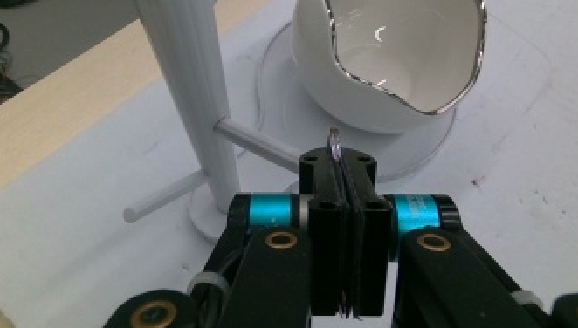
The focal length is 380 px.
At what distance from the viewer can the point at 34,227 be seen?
0.851 ft

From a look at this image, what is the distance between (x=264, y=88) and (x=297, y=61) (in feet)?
0.184

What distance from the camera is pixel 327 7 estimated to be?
21.8cm

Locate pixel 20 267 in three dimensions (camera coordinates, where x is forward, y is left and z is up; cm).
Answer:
(24.8, 17.5, -6.8)

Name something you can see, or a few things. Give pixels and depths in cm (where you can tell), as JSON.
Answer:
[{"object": "peg", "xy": [264, 142], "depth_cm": 14.1}, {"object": "bowl", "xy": [390, 49], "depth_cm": 31.0}, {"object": "thin silver ring", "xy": [332, 138]}]

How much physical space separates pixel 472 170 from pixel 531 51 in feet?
0.509

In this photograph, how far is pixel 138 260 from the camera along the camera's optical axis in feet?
0.839

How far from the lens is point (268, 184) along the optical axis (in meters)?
0.271

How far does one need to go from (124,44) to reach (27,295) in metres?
0.220

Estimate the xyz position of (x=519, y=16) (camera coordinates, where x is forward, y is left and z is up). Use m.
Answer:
(0.378, -0.235, 0.150)

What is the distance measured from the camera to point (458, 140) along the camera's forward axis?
31.3 centimetres

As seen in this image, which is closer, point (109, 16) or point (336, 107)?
point (336, 107)

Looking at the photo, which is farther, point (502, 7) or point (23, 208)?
point (502, 7)

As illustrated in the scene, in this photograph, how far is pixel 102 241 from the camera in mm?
259

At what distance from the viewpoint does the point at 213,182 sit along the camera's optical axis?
20.8 centimetres

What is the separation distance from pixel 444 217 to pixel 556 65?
0.369 metres

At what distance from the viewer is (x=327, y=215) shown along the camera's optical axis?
0.268 feet

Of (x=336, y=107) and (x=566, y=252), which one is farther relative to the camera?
(x=566, y=252)
